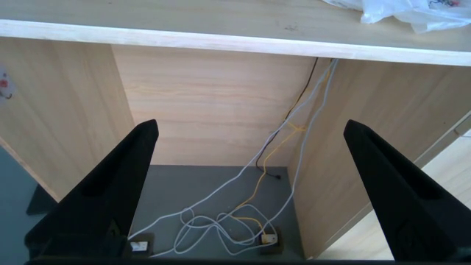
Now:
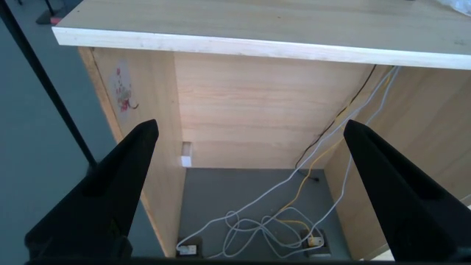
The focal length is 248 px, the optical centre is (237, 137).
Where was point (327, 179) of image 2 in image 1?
[289, 176]
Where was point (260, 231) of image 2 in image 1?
[213, 228]
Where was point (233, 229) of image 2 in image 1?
[187, 225]
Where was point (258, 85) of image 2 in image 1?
[202, 81]
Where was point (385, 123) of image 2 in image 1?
[329, 119]
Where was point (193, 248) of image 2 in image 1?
[144, 244]
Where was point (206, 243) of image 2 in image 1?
[157, 239]
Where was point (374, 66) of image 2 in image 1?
[316, 60]
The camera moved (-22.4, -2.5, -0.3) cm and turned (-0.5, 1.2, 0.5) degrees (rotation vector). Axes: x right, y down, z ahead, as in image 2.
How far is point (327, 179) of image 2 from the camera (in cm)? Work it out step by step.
Match in image 1: (289, 176)
Lens distortion: small
Corrected for the turn = (289, 176) rotated by (0.5, -1.2, -0.5) degrees = (284, 173)
Shift in x = 284 − 327 = -43 px
Pixels from centre = 284 − 237 = 47 px
Depth = (focal length × move right − pixels from centre × move ahead) ÷ shift = (248 × (-22.4) − 47 × (-0.3)) ÷ (-43) = (-5555.2 − (-14.1)) ÷ (-43) = -5541.1 ÷ (-43) = 128.9 cm
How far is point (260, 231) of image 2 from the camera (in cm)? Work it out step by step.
Match in image 1: (213, 228)
Lens distortion: small
Corrected for the turn = (213, 228) rotated by (0.5, -1.2, -0.5) degrees = (209, 226)
Shift in x = 209 − 260 = -51 px
Pixels from centre = 209 − 237 = -28 px
Depth = (focal length × move right − pixels from centre × move ahead) ÷ shift = (248 × (-22.4) − (-28) × (-0.3)) ÷ (-51) = (-5555.2 − 8.4) ÷ (-51) = -5563.6 ÷ (-51) = 109.1 cm
